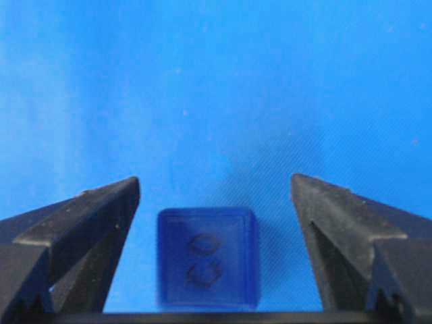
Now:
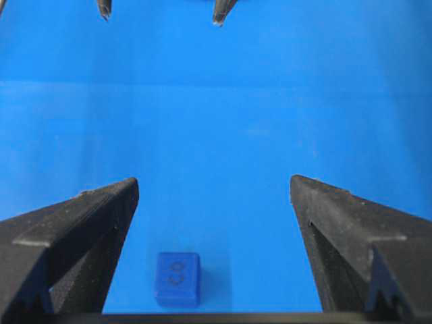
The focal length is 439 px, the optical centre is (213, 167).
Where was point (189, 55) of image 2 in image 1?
out of view
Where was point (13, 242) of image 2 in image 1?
on the gripper
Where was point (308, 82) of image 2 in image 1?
out of view
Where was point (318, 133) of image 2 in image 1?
out of view
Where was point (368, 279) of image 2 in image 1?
on the gripper
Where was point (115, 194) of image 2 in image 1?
on the gripper
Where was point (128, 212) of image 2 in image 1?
on the gripper
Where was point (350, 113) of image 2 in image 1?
out of view
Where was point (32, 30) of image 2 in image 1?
out of view
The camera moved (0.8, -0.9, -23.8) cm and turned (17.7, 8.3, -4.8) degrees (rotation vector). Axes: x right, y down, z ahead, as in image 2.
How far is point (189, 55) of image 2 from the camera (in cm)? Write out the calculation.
Match in image 1: out of view, so can't triangulate
Depth by eye ~ 55.7 cm
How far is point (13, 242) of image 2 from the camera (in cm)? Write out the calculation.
Match in image 1: it moves with the camera, so can't triangulate
Depth by eye ~ 8.9 cm
